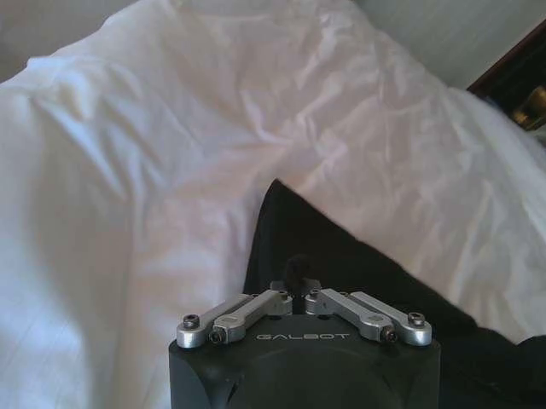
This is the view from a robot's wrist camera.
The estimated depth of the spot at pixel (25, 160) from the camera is 219 millimeters.
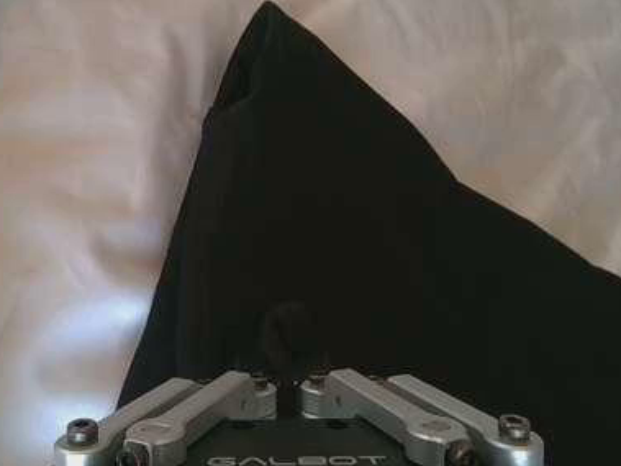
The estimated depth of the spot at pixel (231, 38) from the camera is 333 millimeters.
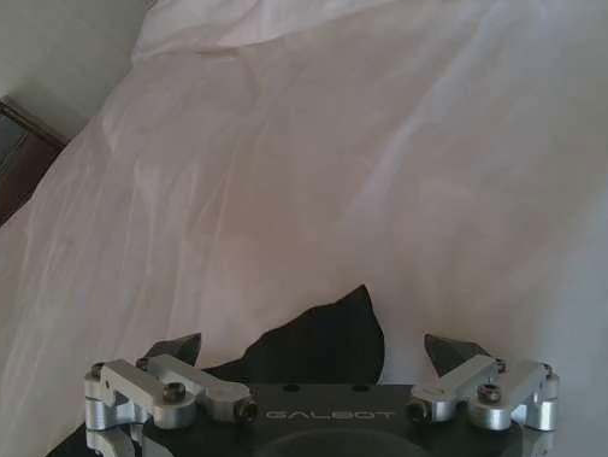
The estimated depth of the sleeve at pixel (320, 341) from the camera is 241 millimeters.
